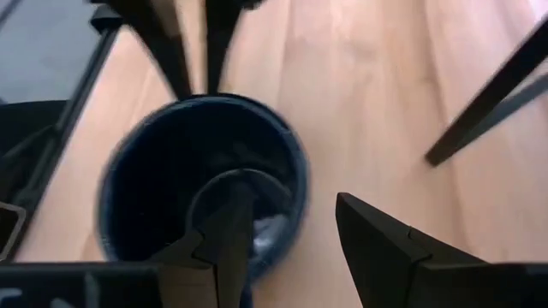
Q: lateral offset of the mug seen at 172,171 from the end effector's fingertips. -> left by 7.5 centimetres
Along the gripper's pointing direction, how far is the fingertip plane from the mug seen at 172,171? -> roughly 6.5 centimetres
